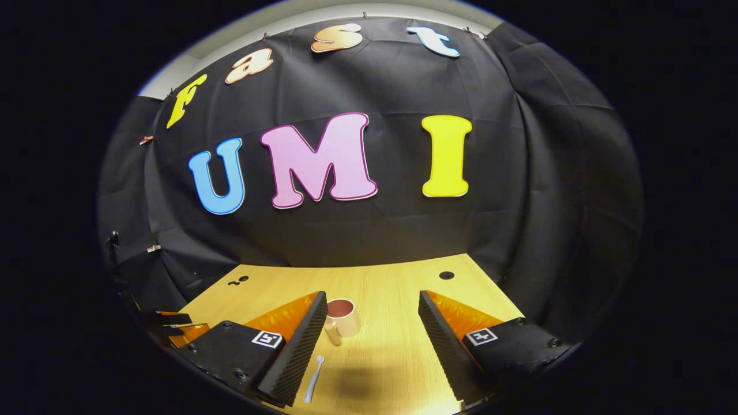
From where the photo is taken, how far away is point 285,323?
85 millimetres

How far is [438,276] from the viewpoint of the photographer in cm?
54.7

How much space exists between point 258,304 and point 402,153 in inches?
28.84

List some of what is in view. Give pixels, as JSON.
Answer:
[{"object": "toothbrush", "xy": [312, 380]}]

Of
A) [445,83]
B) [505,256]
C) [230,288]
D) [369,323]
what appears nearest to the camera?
[369,323]

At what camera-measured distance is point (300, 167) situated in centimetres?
52.7

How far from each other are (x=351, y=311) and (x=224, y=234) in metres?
0.676

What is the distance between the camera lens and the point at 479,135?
1.669 feet

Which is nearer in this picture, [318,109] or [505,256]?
[318,109]

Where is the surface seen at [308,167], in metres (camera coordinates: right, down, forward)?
(-0.187, -0.158, 0.529)

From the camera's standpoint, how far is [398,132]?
51.3 centimetres

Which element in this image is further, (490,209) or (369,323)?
(490,209)

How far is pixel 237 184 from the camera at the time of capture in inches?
20.72

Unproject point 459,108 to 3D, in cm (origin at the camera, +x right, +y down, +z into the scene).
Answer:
(31.2, -41.0, 48.1)

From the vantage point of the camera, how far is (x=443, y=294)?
1.491 feet

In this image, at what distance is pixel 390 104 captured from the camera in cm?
48.2

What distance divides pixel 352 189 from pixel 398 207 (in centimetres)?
16.3

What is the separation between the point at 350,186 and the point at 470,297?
0.520 meters
